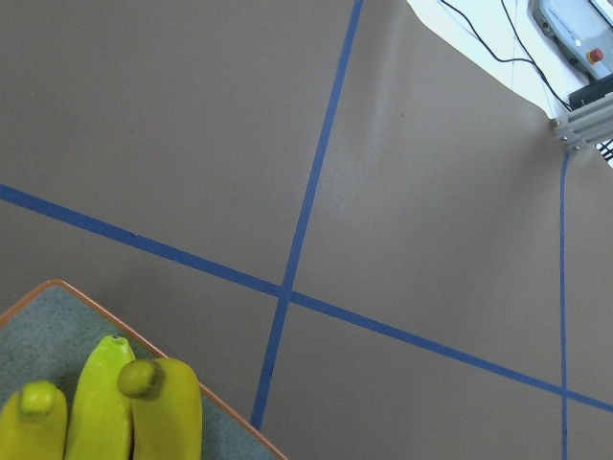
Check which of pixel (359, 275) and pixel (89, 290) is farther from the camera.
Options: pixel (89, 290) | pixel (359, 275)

pixel (359, 275)

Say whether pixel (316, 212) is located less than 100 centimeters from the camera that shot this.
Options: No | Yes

Yes

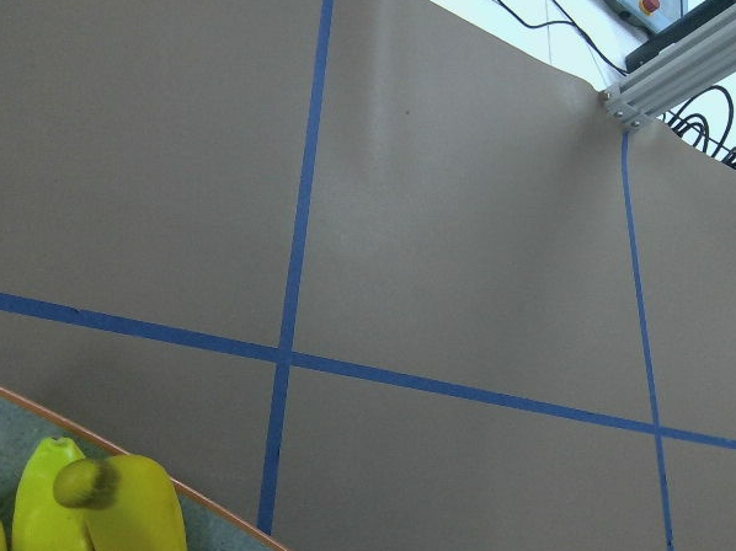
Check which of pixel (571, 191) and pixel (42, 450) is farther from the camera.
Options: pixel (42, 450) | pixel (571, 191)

pixel (571, 191)

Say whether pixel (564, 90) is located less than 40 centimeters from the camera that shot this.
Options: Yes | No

No

